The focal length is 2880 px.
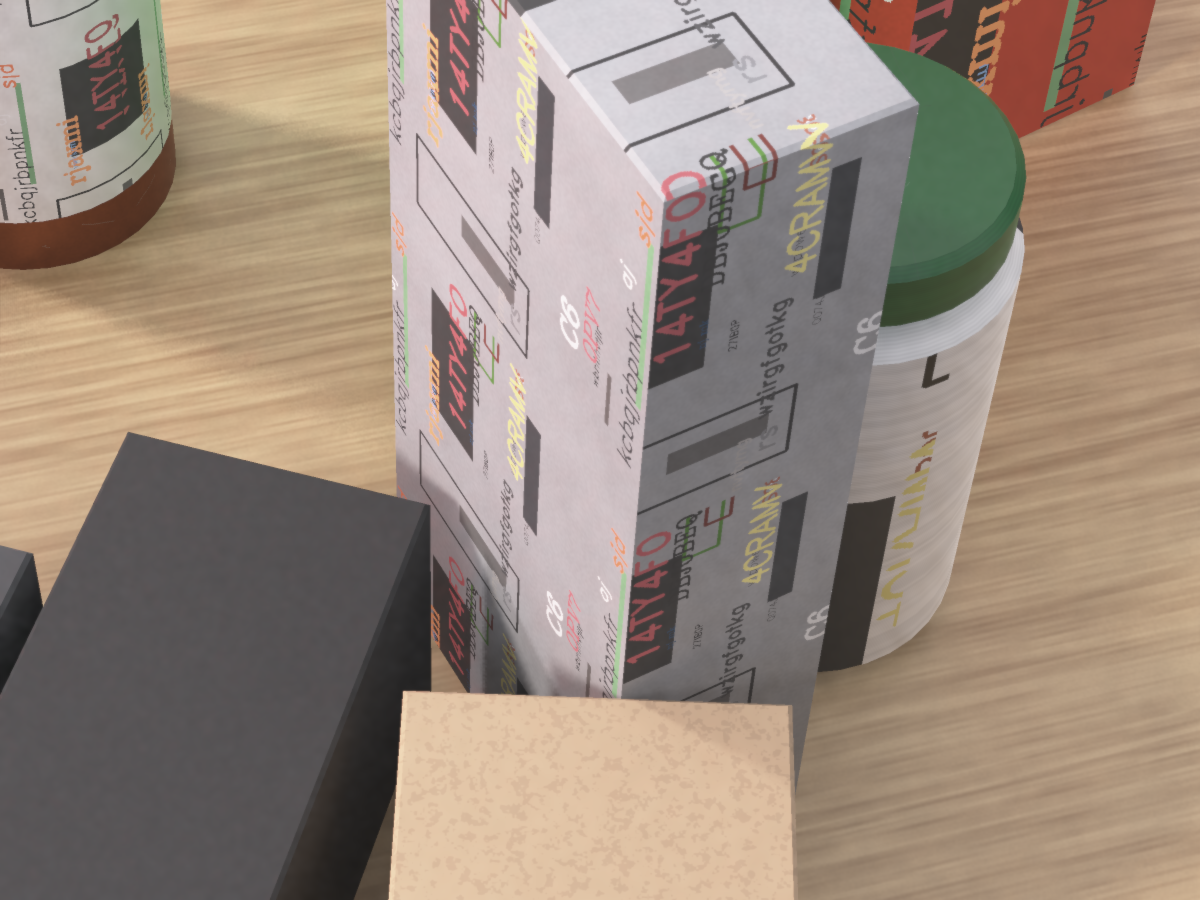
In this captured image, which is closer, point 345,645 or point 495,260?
point 495,260

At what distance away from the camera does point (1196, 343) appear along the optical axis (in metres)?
0.631

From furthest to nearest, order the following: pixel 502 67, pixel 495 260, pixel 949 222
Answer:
pixel 949 222, pixel 495 260, pixel 502 67

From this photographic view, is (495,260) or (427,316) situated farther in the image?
(427,316)

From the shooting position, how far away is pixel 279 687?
1.611ft

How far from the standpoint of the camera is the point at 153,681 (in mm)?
491

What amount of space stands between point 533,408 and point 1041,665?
156 millimetres

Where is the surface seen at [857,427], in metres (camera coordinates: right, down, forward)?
(0.041, -0.004, 0.456)

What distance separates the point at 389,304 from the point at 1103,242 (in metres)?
0.161

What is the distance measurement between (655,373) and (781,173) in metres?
0.038

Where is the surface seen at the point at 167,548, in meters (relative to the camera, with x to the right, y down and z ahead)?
(-0.076, 0.017, 0.508)

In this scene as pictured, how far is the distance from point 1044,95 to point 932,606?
0.148m

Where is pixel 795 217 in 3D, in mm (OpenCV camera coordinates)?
(28, -33, 406)

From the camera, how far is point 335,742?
0.485 m

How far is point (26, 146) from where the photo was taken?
0.600m

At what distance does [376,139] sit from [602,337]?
0.244m

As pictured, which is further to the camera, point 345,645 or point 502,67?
point 345,645

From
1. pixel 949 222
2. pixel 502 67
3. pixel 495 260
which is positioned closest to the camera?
pixel 502 67

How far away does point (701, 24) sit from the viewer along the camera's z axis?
408 millimetres

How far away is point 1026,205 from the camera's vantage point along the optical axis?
0.655m

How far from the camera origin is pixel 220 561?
0.507 m

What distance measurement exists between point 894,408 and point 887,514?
0.032m

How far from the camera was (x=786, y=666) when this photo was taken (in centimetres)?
50.3
